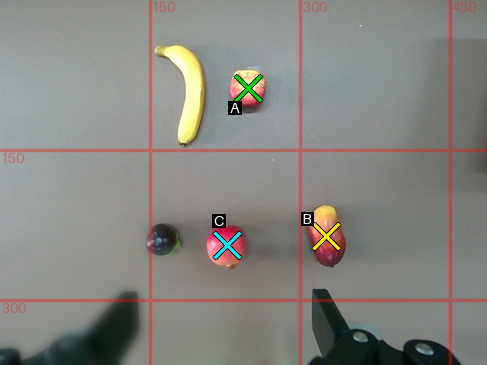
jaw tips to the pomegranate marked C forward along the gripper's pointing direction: 383 millimeters
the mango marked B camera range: 556 millimeters
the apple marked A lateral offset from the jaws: right: 14 millimeters
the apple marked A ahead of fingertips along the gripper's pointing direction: 368 millimeters
